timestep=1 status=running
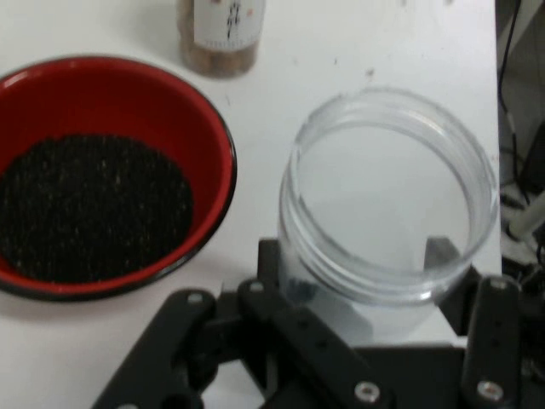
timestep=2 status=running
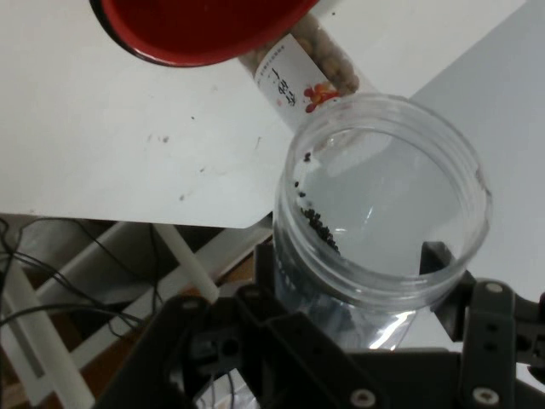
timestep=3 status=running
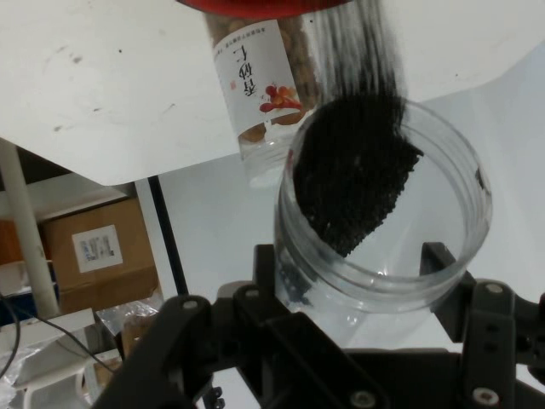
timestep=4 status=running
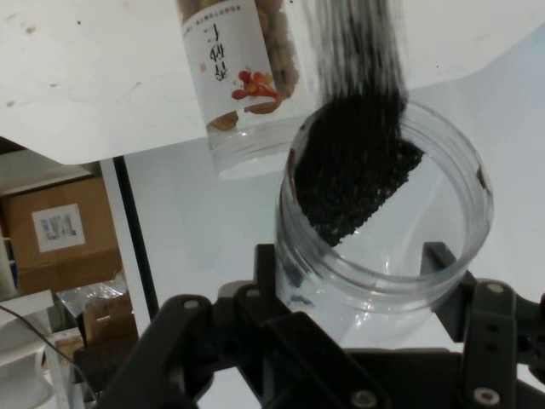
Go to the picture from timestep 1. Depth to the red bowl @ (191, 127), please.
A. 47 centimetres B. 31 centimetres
B.

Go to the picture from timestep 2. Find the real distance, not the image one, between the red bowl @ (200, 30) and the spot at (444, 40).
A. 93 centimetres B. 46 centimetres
B.

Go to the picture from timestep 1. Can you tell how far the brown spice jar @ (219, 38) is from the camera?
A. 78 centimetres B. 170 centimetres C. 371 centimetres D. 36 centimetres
D.

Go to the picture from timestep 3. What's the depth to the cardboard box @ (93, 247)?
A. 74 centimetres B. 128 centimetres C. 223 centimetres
B.

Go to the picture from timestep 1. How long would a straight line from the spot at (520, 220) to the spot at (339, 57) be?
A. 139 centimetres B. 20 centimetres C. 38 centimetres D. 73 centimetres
D.

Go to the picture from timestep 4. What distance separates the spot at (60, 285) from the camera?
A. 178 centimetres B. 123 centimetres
B.

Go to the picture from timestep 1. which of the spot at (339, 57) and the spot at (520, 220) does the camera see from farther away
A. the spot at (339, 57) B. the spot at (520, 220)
B.

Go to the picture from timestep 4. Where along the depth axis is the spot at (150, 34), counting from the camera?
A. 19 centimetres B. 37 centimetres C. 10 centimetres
B.

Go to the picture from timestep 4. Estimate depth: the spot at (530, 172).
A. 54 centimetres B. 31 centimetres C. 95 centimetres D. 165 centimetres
C.

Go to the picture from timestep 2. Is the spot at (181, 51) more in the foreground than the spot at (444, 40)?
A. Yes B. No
A.

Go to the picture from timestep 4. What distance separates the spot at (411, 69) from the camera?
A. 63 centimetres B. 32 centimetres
A.

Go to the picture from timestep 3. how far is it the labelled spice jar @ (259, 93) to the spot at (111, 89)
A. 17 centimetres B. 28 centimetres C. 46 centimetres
A.

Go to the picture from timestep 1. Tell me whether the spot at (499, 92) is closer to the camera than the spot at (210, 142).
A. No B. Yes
A.

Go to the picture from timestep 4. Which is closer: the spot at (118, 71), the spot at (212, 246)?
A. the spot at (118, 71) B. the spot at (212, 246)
A.

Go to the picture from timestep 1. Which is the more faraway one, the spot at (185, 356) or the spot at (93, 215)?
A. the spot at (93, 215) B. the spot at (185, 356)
A.

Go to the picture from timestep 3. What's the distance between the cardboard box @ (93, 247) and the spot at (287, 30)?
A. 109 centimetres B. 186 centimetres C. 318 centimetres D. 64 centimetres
A.

